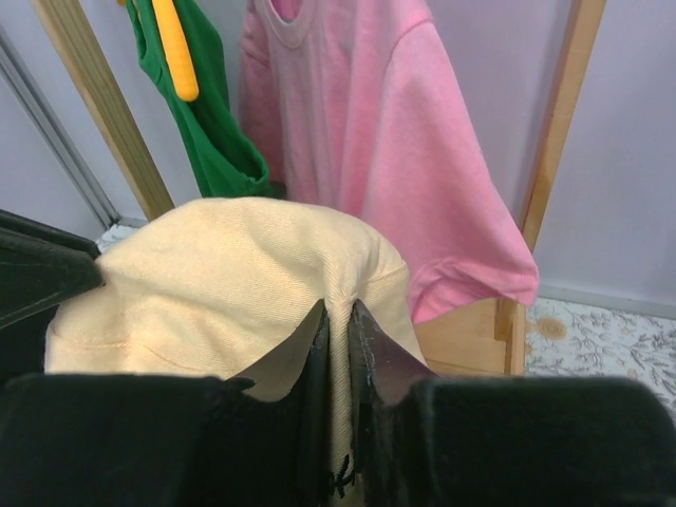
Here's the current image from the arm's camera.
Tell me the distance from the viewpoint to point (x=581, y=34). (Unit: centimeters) 29.8
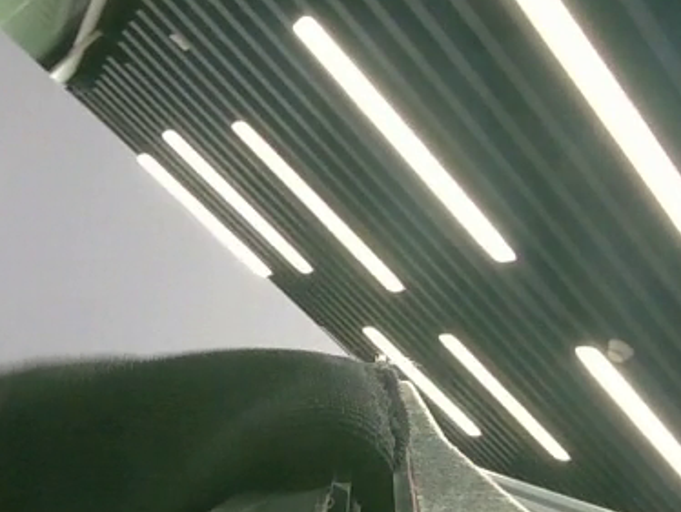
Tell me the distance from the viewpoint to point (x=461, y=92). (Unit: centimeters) 250.1
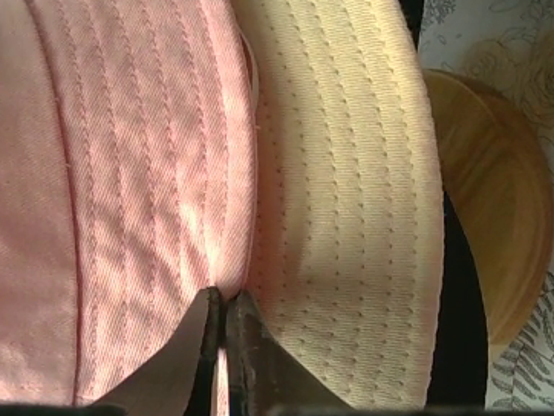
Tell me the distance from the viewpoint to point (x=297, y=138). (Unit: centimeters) 13.9
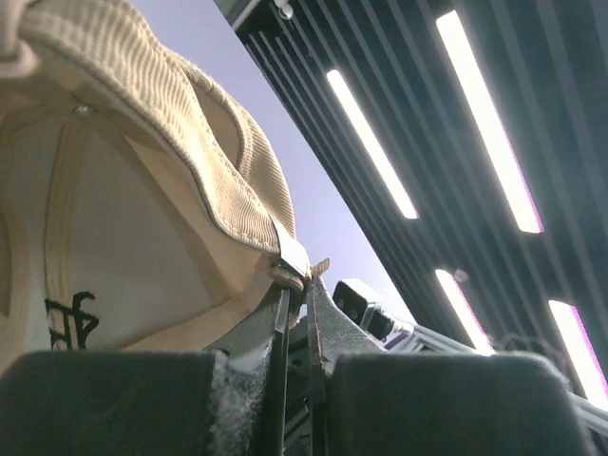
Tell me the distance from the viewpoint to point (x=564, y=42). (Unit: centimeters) 135.2
